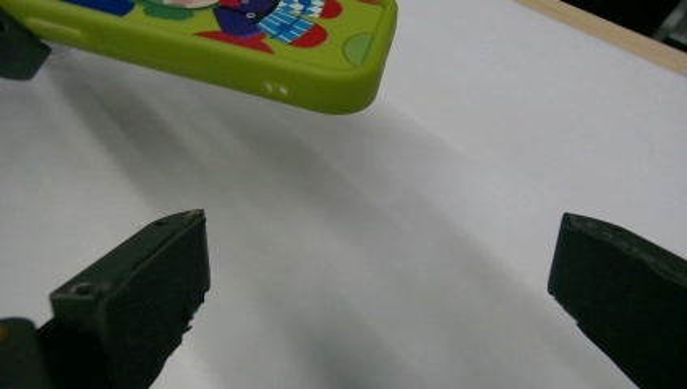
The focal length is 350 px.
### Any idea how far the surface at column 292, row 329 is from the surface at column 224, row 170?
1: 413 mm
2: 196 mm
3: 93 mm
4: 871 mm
3

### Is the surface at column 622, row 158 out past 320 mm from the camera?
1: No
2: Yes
1

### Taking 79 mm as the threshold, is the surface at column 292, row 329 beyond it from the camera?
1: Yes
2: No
1

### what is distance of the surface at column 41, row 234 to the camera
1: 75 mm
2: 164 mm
2

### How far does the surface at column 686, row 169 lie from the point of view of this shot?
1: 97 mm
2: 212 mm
2

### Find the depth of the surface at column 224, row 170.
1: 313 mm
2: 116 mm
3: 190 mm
3

